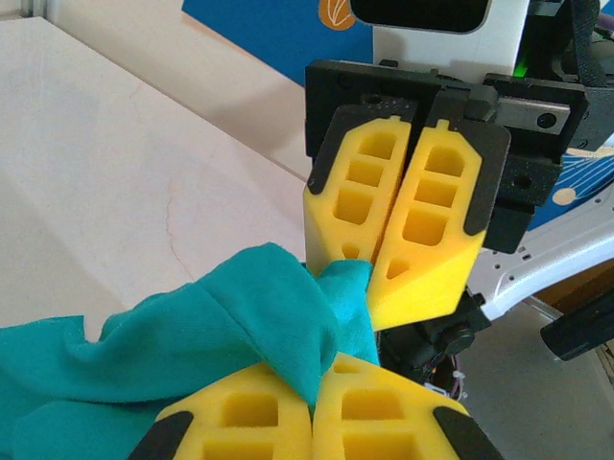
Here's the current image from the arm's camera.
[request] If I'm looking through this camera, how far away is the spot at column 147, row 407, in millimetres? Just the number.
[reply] 95
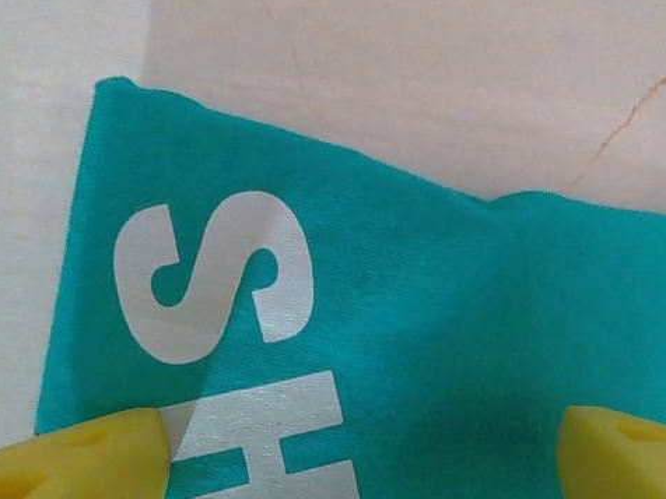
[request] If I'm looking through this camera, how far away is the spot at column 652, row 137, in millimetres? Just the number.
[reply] 130
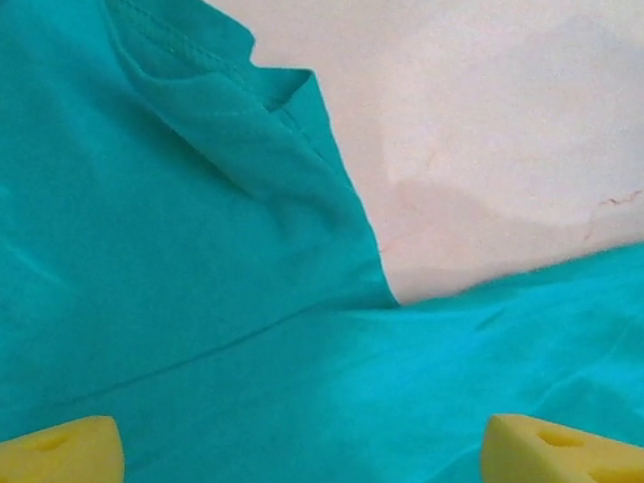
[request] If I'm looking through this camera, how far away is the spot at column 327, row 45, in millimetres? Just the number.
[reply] 205
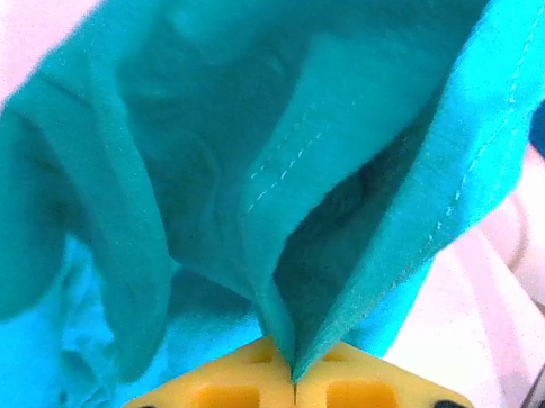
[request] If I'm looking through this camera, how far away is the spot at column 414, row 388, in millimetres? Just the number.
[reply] 68
